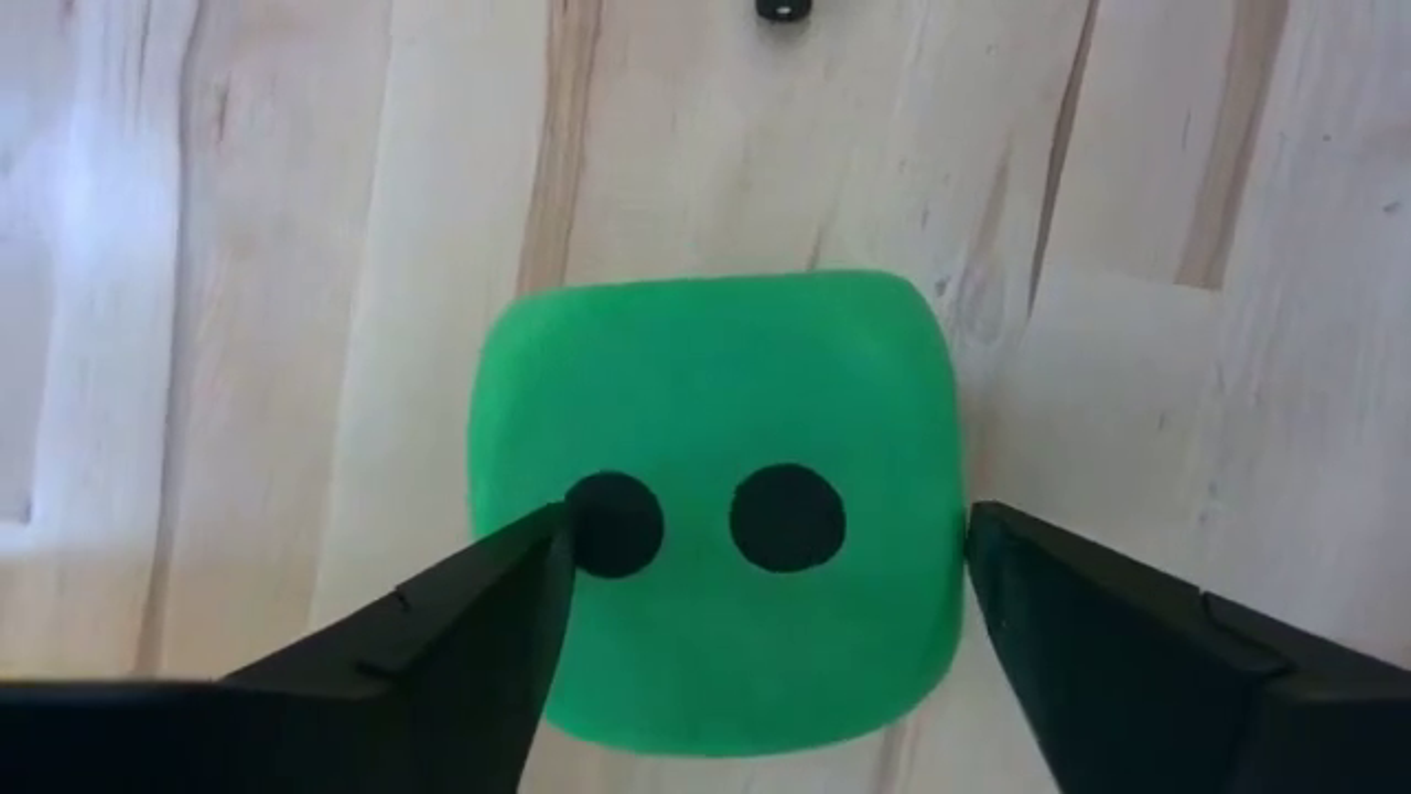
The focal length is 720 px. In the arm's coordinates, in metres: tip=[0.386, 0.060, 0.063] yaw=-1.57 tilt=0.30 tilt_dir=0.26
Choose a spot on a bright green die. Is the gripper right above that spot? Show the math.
Bright green die: at (717, 519)
Spot straight below the gripper: (777, 527)
Gap right in the picture ≈ -0.009 m
Gap up in the picture ≈ 0.002 m
Picture right, in the arm's axes = (cos(yaw), sin(yaw)) = (cos(-1.57), sin(-1.57)) = (0.001, -1.000)
Picture up, in the arm's axes = (-sin(yaw), cos(yaw)) = (1.000, 0.001)
Move = gap right · picture right + gap up · picture up = -0.009 · (0.001, -1.000) + 0.002 · (1.000, 0.001) = (0.002, 0.009) m
Target = tip + move = (0.386, 0.060) + (0.002, 0.009) = (0.388, 0.069) m
Distance to move = √(0.002² + 0.009²) = 0.009 m
Lined up (within 0.02 m)? 0.009 < 0.02, so yes
